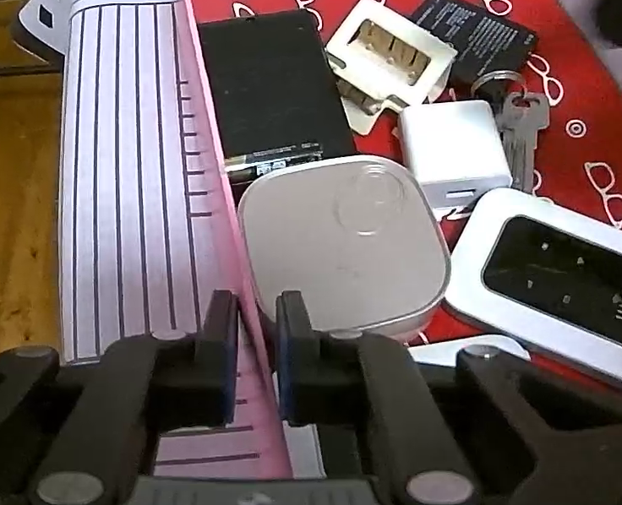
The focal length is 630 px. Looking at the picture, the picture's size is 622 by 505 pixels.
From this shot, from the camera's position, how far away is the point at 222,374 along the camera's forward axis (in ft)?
0.32

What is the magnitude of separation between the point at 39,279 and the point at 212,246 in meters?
0.80

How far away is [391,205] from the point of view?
239 millimetres

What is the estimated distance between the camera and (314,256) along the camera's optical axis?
0.23 meters

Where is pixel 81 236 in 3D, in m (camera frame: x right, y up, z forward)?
(-0.098, 0.005, 0.259)

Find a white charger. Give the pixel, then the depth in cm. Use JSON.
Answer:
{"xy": [455, 158], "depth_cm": 25.9}

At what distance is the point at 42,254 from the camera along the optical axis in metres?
0.97

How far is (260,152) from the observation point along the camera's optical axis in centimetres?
25.1

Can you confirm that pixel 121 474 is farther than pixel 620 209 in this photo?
No

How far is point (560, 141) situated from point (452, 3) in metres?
0.10

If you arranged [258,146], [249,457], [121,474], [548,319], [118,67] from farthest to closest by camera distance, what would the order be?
[118,67] → [258,146] → [548,319] → [249,457] → [121,474]

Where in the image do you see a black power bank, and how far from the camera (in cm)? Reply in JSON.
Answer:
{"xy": [273, 95], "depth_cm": 26.6}

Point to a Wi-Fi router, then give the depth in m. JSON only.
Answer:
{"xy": [569, 285], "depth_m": 0.232}

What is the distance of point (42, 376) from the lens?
0.262 ft

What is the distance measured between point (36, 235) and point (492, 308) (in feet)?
3.02

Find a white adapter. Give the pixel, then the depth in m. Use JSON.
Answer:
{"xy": [391, 57], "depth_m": 0.281}

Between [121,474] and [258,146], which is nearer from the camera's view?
[121,474]

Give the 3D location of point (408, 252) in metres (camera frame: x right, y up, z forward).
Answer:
(0.036, -0.001, 0.230)

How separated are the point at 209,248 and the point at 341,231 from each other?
0.06 m

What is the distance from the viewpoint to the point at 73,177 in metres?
0.27

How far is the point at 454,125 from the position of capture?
26.6 cm
